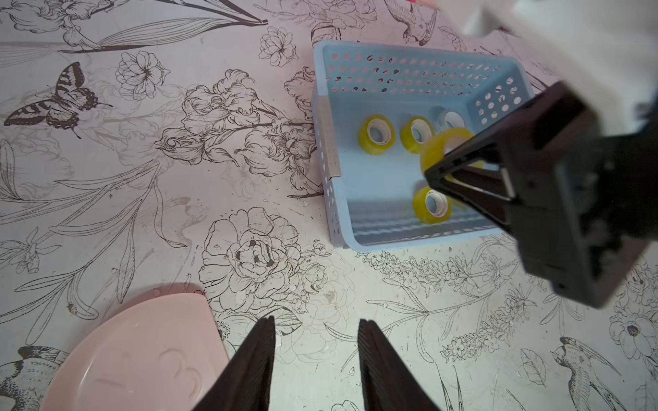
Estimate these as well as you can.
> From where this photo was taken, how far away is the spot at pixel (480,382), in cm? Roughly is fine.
approximately 28 centimetres
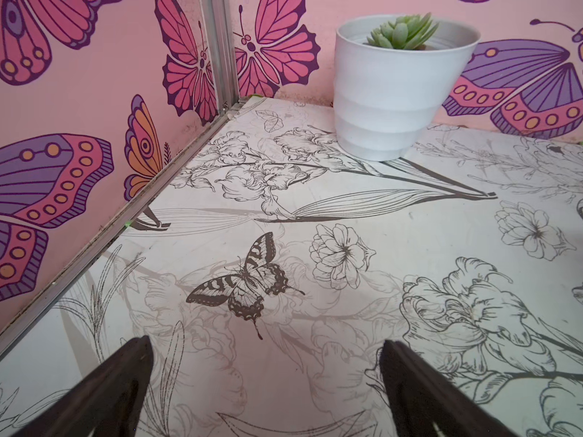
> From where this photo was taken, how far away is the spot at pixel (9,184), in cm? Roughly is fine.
approximately 19 centimetres
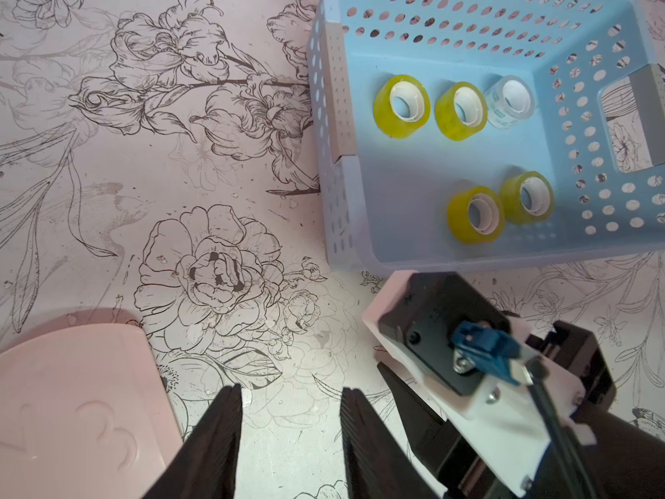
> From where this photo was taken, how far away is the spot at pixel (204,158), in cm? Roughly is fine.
approximately 21 centimetres
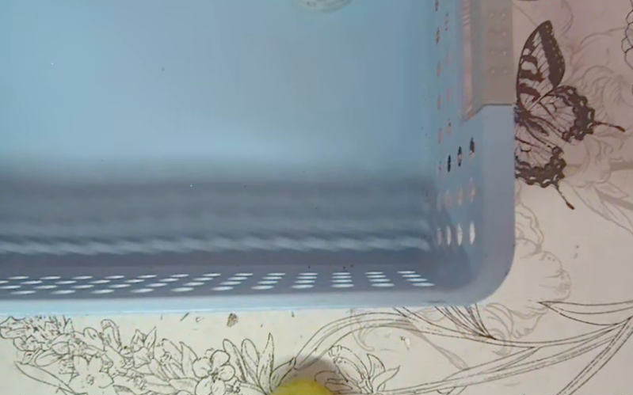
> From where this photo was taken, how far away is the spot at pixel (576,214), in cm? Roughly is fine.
approximately 27 centimetres
